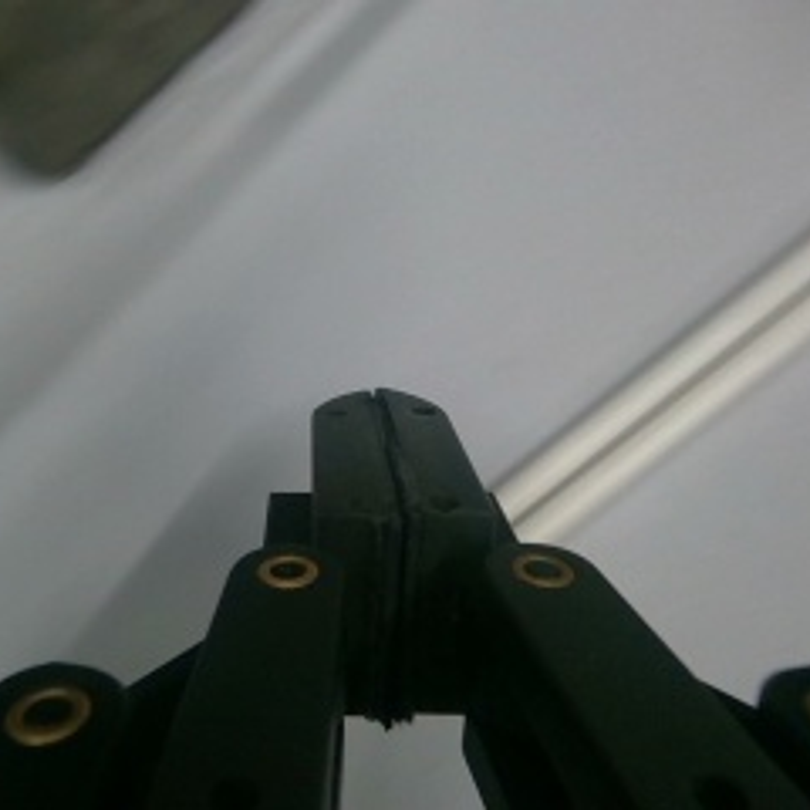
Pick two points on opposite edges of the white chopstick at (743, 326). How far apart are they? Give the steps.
True size: about 1.5 cm
Edges: (726, 304), (774, 365)
Size in pixels = sqrt((774 - 726)^2 + (365 - 304)^2) = 78 px
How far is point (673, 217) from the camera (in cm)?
15.7
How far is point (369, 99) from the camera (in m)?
0.166
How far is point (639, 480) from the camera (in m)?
0.133
